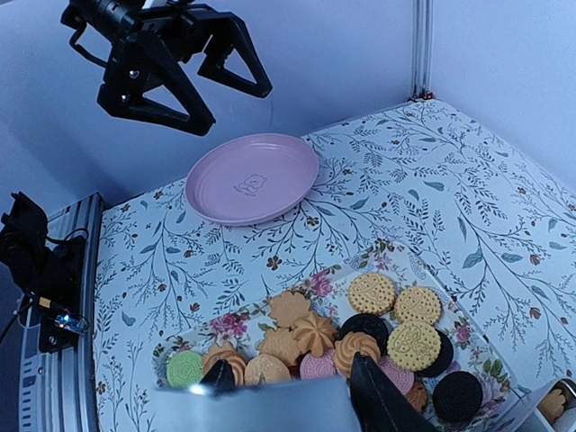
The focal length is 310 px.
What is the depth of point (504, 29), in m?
0.36
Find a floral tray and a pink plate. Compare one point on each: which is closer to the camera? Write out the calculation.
Floral tray: at (243, 328), depth ≈ 29.6 cm
Pink plate: at (253, 177), depth ≈ 45.8 cm
Comparison: 29.6 < 45.8
Closer: floral tray
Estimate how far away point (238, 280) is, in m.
0.34
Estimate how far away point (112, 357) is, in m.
0.28
